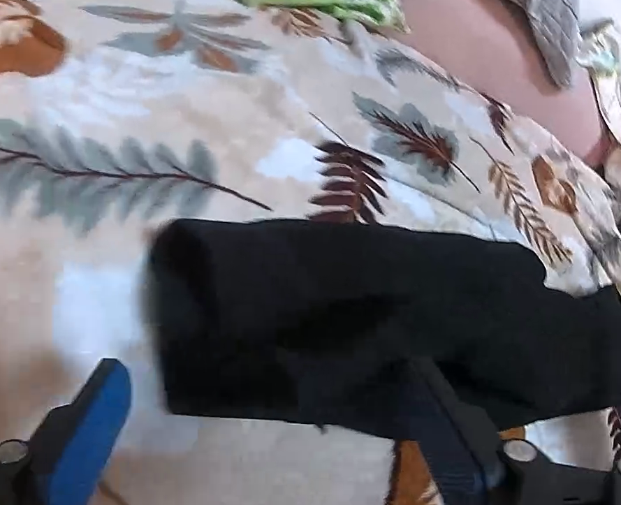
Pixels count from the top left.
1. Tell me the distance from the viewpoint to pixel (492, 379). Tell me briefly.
10.0 inches.
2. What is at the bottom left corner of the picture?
It is a gripper finger with a blue inner pad.
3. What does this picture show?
A gripper with blue-lined fingers is reaching toward a piece of black fabric lying on a cream cover printed with leaves.
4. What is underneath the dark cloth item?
A cover with a leaf print is underneath it.
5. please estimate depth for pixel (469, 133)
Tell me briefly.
19.8 inches.
